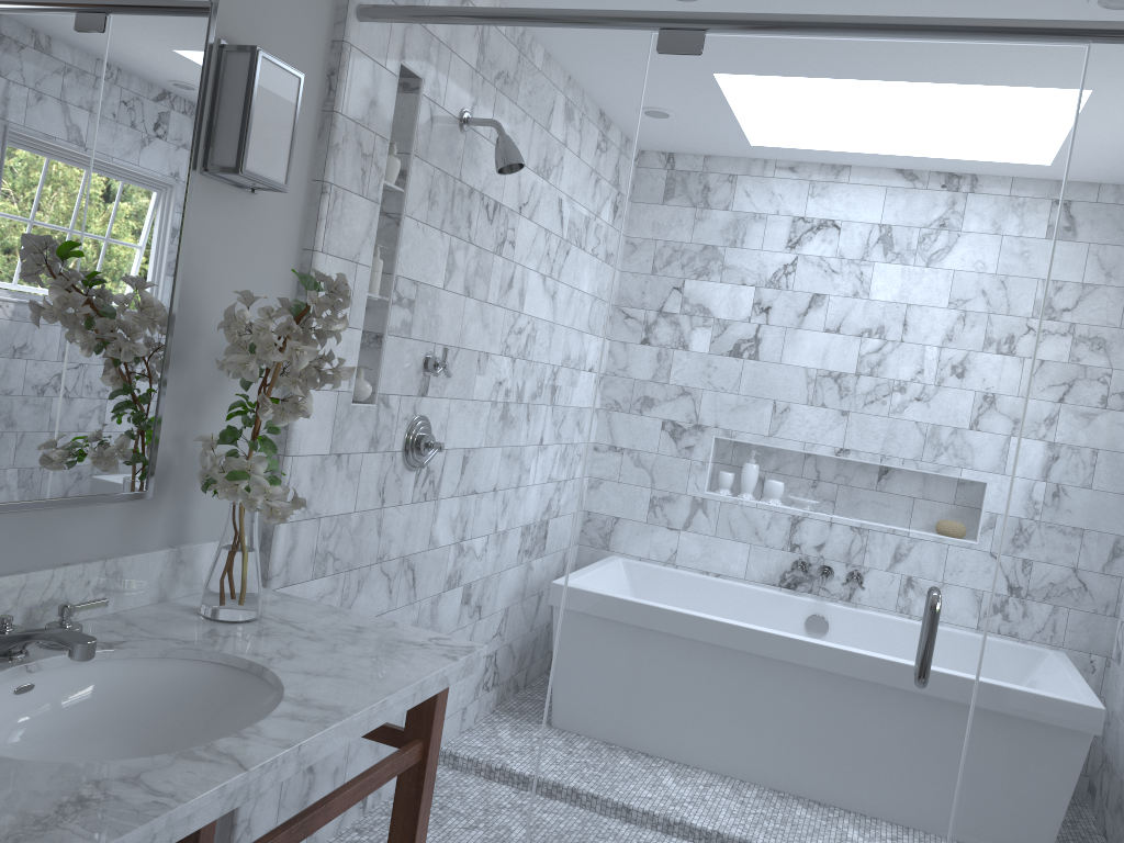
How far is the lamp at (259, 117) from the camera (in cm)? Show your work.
Edge pixels: (261, 48), (243, 188)
Real size ≈ 28.7 cm
Apparent size = √((261 − 243)² + (188 − 48)²) = 141 px
Focal length ≈ 970 px
Depth = focal length × real size ÷ apparent size = 970 × 28.7 ÷ 141 = 197.4 cm
